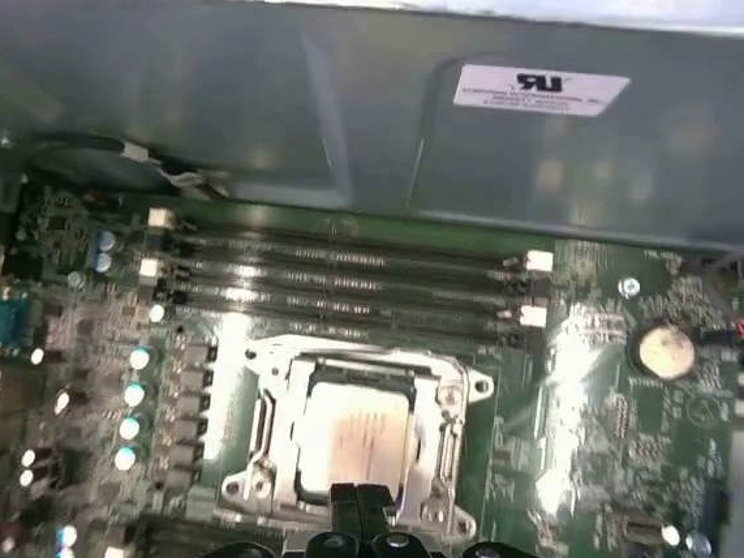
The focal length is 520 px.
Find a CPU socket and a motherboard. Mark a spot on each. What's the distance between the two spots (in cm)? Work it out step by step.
CPU socket: at (348, 412), depth ≈ 20.5 cm
Motherboard: at (239, 357), depth ≈ 21.8 cm
Difference in the image plane ≈ 5.0 cm
Depth difference = 21.8 - 20.5 = 1.3 cm
Straight-line distance = √(difference in the image plane² + depth difference²) = √(5.0² + 1.3²) = 5.2 cm
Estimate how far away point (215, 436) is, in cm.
21.8
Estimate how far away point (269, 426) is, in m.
0.211
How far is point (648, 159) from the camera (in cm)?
12.8
